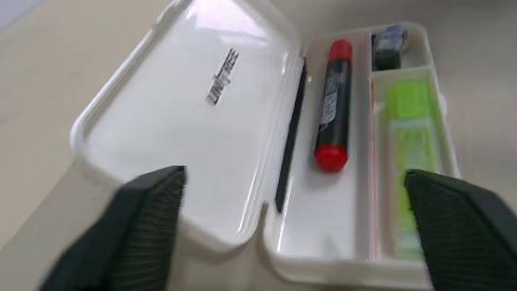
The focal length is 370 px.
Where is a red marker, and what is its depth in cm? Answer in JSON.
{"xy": [331, 154], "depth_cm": 18.7}
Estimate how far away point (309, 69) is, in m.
0.259
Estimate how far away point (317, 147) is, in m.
0.192
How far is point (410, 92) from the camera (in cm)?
20.5
